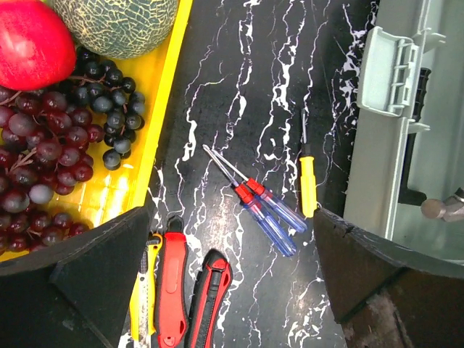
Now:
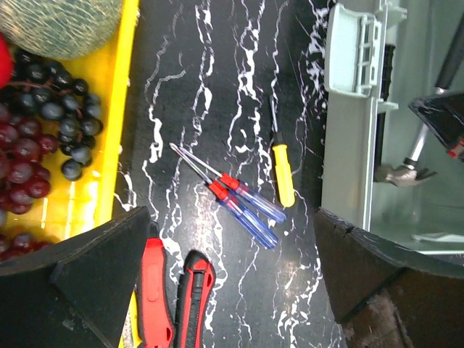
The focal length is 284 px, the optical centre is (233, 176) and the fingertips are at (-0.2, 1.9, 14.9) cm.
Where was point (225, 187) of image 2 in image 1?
[251, 191]
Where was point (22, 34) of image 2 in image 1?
[89, 34]
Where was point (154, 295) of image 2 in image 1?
[173, 287]
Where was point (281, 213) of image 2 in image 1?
[302, 223]
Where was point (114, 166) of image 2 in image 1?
[151, 159]
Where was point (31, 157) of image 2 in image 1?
[79, 144]
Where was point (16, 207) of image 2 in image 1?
[60, 188]
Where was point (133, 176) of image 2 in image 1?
[166, 172]
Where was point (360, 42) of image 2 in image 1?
[396, 63]
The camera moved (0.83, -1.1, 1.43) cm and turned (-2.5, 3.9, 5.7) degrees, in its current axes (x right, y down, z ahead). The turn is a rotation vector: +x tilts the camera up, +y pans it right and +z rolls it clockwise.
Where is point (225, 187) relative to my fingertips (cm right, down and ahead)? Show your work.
Match in image 1: (251, 191)
Lens distortion: small
With the camera's turn undone = (251, 191) rotated by (2.5, -3.9, -5.7) degrees = (232, 178)
Shift in y = 178 - 187 = -9 px, too small to triangulate
Depth by eye: about 36.0 cm
Right of the camera = (x - centre x) * depth / focal length = (225 - 233) * 36.0 / 284 = -1.0 cm
Down from the camera = (y - centre y) * depth / focal length = (187 - 176) * 36.0 / 284 = 1.4 cm
From the fingertips = (right, down, depth) - fingertips = (-1.0, 1.4, 36.0) - (-0.2, 1.9, 14.9) = (-0.8, -0.5, 21.1) cm
Would the fingertips close on that exact spot? no
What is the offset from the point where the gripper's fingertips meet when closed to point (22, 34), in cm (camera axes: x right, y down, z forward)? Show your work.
Match in image 1: (89, 34)
Lens distortion: small
With the camera's turn undone = (89, 34) rotated by (2.5, -3.9, -5.7) degrees = (45, 29)
Shift in x = 45 - 22 = 23 px
Pixels from centre = 45 - 233 = -188 px
Depth = (focal length * move right - pixels from centre * move ahead) / shift = (284 * 0.83 - (-188) * 1.43) / 23 = (235.72 - (-268.84)) / 23 = 504.56 / 23 = 21.9 cm
Right of the camera: about -16.4 cm
Down from the camera: about -11.1 cm
From the fingertips = (right, down, depth) - fingertips = (-16.4, -11.1, 21.9) - (-0.2, 1.9, 14.9) = (-16.2, -13.0, 7.0) cm
Would the fingertips close on that exact spot? no
